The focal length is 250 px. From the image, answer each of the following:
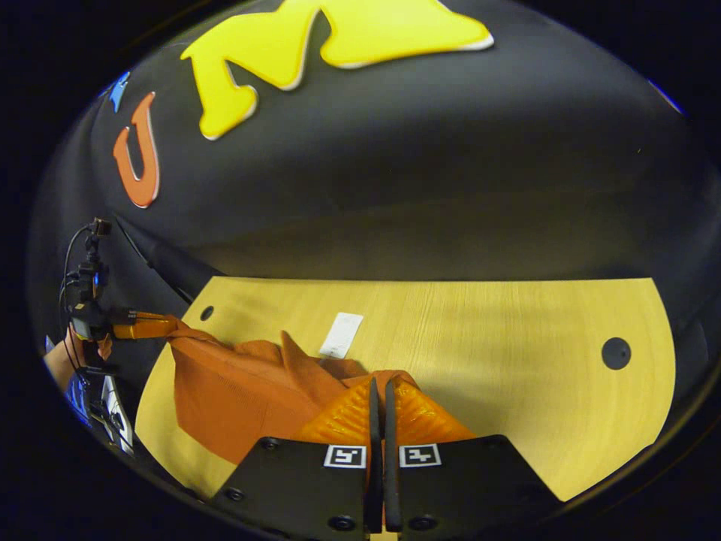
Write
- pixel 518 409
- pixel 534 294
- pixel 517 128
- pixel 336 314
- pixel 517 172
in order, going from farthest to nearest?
1. pixel 336 314
2. pixel 534 294
3. pixel 518 409
4. pixel 517 172
5. pixel 517 128

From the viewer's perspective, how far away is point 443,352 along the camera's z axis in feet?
0.939

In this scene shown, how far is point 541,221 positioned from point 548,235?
31 millimetres

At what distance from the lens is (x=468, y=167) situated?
17.0cm

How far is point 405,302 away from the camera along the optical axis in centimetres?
36.9

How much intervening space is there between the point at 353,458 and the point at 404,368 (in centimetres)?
24.9

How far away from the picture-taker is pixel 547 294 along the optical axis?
0.281m

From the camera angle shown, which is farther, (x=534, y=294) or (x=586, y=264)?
(x=534, y=294)

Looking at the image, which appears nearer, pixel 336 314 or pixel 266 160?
pixel 266 160

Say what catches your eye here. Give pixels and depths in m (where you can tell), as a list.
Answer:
- garment (230,391)
- tag (340,333): 0.366 m

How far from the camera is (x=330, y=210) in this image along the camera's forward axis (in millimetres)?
259

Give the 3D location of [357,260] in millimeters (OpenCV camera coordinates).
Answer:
(-4, -16, 347)

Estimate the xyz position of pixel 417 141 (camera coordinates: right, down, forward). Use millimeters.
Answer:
(43, -117, 164)

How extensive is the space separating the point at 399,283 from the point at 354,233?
15.0 cm

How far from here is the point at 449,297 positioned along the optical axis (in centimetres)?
34.6

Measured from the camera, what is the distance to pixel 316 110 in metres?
0.160

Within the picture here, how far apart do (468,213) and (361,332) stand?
24.4cm

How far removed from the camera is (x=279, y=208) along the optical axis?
27.2 cm
